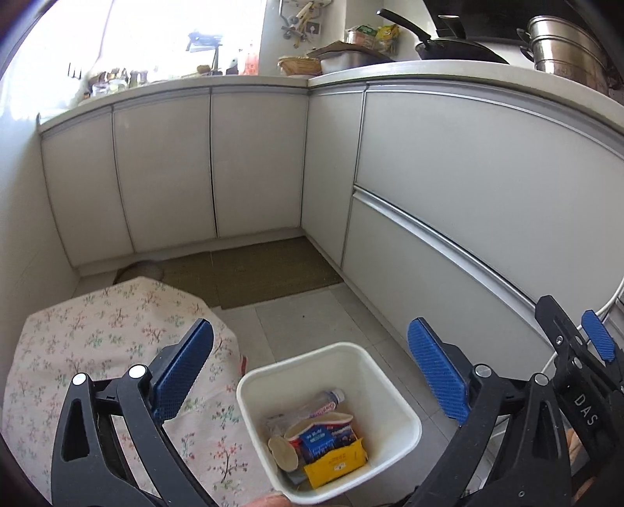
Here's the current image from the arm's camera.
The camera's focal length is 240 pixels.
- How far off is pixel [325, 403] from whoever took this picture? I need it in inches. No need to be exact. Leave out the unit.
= 16
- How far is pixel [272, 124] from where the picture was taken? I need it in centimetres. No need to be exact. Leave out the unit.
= 85
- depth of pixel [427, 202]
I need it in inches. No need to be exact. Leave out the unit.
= 18
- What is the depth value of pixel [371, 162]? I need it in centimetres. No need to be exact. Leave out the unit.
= 61
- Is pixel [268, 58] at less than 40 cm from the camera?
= no
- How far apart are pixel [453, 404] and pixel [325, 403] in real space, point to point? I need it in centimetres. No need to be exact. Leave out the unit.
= 42
